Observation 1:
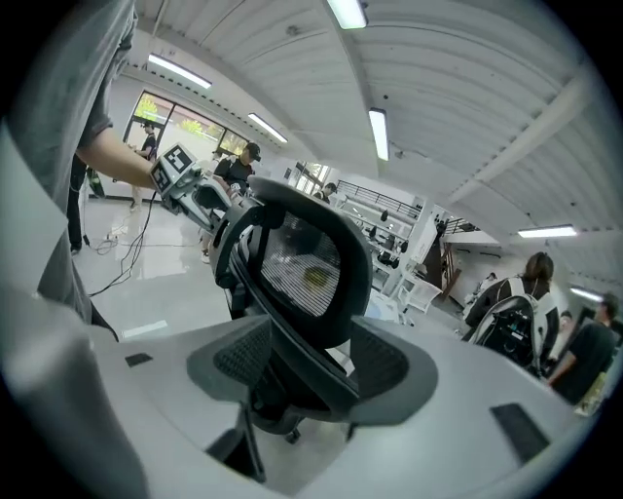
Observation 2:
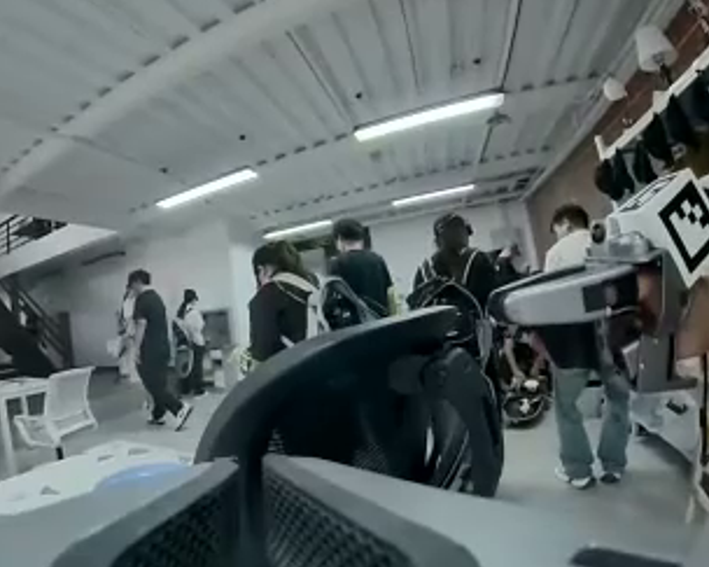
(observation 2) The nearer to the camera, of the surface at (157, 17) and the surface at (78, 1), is the surface at (78, 1).
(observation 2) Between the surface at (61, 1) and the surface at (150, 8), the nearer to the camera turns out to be the surface at (61, 1).
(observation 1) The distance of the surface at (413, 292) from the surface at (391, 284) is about 1.3 metres.
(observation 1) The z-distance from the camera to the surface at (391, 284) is 3.4 metres.
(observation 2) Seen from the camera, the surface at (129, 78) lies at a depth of 1.9 metres.
